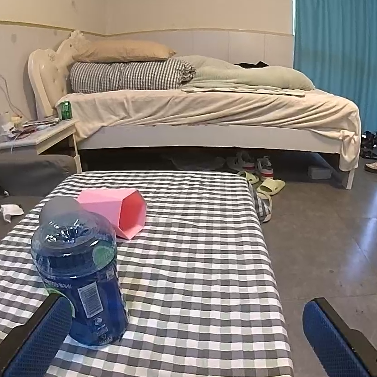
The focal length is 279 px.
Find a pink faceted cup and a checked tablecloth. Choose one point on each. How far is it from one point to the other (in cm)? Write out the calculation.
Pink faceted cup: pixel (117, 207), depth ≈ 35.5 cm
Checked tablecloth: pixel (211, 275), depth ≈ 31.7 cm
Difference across the image ≈ 14.4 cm
Depth difference = 35.5 − 31.7 = 3.8 cm
Total distance = √(difference across the image² + depth difference²) = √(14.4² + 3.8²) = 14.9 cm
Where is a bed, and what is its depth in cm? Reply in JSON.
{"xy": [211, 108], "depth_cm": 157.3}
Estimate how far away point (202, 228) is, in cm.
40.3
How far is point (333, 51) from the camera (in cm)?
256.5
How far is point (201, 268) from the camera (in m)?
0.328
